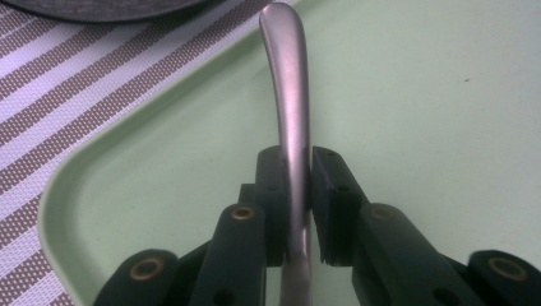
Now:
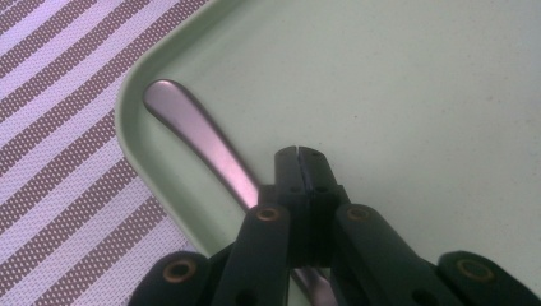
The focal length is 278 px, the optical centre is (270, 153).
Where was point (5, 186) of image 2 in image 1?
out of view
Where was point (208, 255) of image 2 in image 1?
on the gripper
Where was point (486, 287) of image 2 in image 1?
on the gripper
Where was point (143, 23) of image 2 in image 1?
[83, 105]
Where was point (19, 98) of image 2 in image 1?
out of view
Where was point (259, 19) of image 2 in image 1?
[194, 115]
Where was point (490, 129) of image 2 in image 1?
hidden
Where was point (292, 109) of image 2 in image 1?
[216, 205]
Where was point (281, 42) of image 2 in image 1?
[212, 139]
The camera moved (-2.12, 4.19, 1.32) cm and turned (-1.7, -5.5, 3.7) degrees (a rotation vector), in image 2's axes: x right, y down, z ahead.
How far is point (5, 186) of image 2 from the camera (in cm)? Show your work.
Match in image 1: out of view, so can't triangulate
Estimated depth ≈ 12.6 cm
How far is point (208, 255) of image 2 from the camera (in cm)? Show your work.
Match in image 1: it moves with the camera, so can't triangulate
Estimated depth ≈ 10.3 cm
